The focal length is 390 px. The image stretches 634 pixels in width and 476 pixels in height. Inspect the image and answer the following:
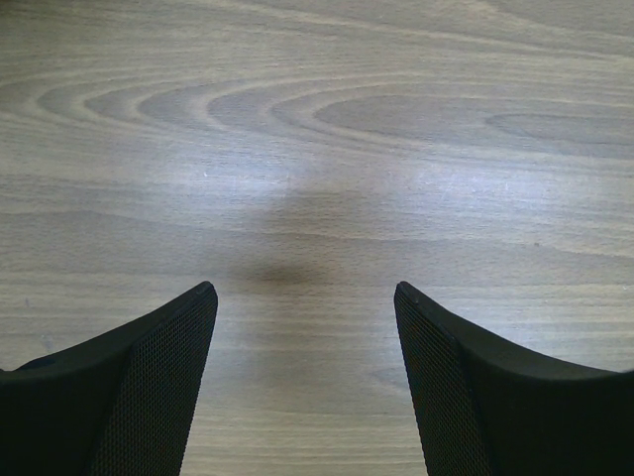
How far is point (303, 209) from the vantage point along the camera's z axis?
0.213 m

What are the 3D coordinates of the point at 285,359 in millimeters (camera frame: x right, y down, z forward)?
(-19, 66, 221)

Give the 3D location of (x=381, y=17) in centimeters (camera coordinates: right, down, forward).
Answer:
(3.3, -12.0, 20.5)

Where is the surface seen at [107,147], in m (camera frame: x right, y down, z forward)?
(-0.112, -0.050, 0.203)

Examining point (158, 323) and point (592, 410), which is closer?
point (592, 410)

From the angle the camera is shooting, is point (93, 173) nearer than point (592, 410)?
No

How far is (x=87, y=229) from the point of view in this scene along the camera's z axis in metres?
0.207

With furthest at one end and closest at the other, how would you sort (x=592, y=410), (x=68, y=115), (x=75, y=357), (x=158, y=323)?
(x=68, y=115), (x=158, y=323), (x=75, y=357), (x=592, y=410)

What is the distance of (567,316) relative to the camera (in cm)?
22.9

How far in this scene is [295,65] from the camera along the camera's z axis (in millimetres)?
205

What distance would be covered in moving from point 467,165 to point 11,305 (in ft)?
0.860

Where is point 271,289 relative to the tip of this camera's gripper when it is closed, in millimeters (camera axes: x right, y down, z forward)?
(-20, 7, 67)

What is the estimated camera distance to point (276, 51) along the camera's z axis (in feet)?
0.667

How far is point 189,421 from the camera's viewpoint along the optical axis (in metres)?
0.121

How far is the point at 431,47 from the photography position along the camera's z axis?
20.8 cm

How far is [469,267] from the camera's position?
0.727ft

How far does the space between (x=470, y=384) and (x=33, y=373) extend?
0.080 m

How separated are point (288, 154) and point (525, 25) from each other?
0.148 metres

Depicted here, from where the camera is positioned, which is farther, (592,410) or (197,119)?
(197,119)

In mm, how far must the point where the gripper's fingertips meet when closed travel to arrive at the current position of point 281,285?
69

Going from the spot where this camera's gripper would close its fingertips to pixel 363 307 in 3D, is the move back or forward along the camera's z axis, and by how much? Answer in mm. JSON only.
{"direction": "forward", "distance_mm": 71}

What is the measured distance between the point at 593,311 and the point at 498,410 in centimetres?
21.2

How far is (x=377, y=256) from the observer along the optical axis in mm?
218

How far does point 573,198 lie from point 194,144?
0.705ft

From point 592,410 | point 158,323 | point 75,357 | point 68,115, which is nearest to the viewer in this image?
point 592,410

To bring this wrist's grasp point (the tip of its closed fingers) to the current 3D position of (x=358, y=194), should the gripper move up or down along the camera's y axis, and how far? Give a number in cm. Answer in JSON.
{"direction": "up", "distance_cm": 4.5}

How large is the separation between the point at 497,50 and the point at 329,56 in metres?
0.093
